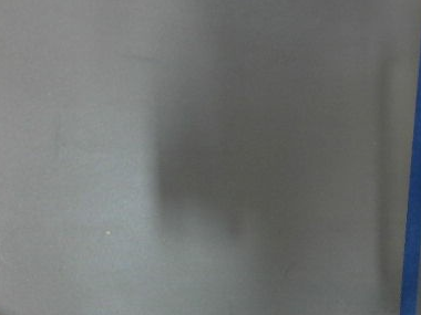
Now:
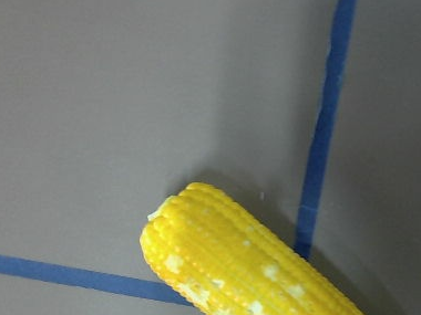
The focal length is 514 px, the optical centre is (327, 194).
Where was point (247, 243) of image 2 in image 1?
out of view
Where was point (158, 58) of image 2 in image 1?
out of view
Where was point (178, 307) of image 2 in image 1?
out of view
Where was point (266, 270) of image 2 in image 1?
out of view
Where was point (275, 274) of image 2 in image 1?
out of view
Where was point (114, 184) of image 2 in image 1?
out of view
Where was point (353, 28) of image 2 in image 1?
out of view
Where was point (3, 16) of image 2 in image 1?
out of view
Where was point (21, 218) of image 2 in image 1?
out of view
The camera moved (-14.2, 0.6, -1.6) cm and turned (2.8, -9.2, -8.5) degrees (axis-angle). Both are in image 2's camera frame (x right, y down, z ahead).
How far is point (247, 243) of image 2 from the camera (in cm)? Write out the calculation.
In image 1: out of view, so can't triangulate
Depth: about 24.1 cm
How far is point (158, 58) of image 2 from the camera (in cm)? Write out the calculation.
In image 1: out of view, so can't triangulate
Depth: about 26.8 cm
